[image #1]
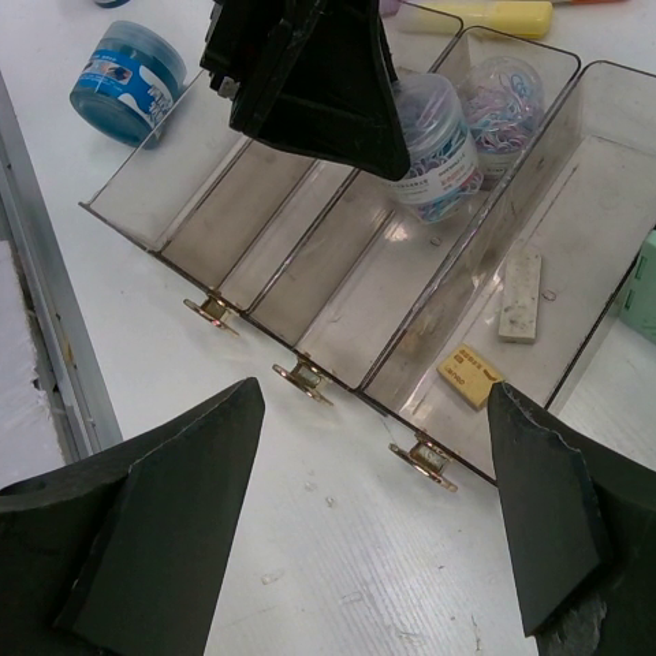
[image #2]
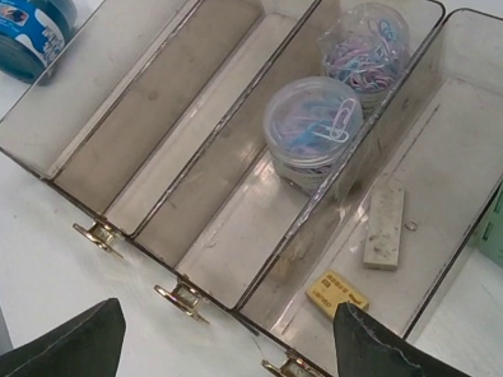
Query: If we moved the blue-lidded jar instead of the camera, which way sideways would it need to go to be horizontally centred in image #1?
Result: Right
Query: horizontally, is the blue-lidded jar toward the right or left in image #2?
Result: Left
